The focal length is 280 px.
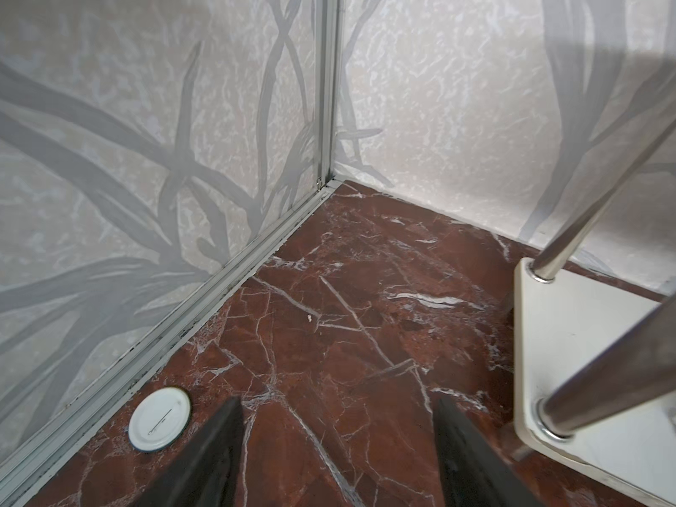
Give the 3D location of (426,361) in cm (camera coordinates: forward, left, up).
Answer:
(30.8, -9.6, -11.0)

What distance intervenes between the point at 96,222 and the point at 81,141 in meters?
0.07

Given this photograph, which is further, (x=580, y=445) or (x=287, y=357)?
(x=287, y=357)

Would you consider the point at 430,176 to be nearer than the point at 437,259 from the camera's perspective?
No

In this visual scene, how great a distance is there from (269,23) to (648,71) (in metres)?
0.45

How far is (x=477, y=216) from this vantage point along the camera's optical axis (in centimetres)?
50.9

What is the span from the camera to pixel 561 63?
35.3 centimetres

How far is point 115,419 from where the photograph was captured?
25.0 cm

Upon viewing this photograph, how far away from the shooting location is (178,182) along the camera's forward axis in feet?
1.07

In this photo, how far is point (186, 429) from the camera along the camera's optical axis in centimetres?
24.8

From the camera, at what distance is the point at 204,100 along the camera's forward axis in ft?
1.05

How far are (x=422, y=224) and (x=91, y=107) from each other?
1.382ft

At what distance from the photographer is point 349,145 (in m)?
0.55

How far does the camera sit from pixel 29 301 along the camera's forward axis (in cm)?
24.2

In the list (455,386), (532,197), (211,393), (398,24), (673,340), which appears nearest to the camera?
(673,340)

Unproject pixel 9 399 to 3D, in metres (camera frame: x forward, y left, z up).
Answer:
(0.254, 0.290, -0.121)

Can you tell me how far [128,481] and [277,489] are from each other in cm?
11.5

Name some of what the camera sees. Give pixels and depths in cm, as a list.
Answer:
- white round disc [159, 419]: 24.8 cm
